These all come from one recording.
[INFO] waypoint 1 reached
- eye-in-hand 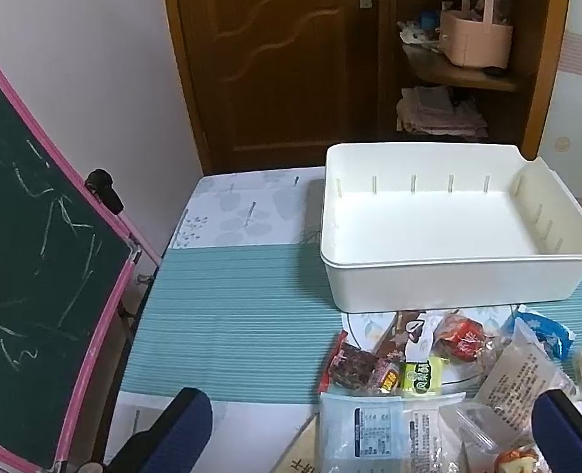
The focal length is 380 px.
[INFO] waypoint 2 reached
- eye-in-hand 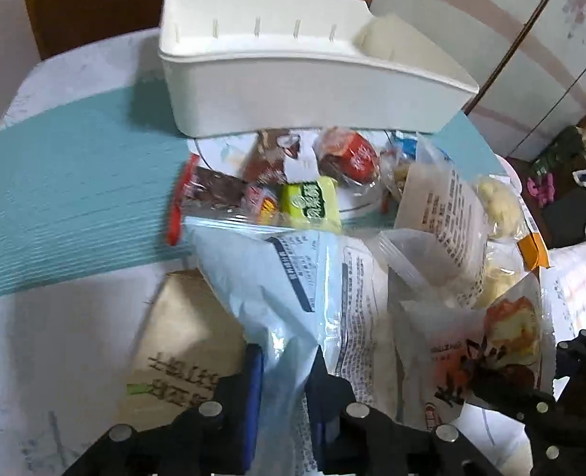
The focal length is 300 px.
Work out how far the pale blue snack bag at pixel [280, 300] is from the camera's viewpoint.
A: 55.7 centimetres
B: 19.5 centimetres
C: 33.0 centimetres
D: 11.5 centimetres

D

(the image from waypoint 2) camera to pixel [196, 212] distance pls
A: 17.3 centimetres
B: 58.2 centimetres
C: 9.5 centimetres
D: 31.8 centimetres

A

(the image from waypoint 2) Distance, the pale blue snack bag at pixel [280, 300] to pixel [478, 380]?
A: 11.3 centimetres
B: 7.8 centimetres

A

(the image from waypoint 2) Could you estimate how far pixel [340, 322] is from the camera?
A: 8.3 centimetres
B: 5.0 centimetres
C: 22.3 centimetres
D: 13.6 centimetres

D

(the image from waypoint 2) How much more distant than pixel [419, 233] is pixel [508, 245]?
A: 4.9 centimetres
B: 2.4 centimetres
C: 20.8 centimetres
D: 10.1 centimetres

D

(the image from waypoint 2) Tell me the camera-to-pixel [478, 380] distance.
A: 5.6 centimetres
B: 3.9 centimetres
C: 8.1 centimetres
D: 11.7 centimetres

D

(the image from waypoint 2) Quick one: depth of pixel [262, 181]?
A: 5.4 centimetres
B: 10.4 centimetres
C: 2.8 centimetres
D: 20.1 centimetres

D

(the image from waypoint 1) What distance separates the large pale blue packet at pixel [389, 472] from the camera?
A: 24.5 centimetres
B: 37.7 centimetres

A

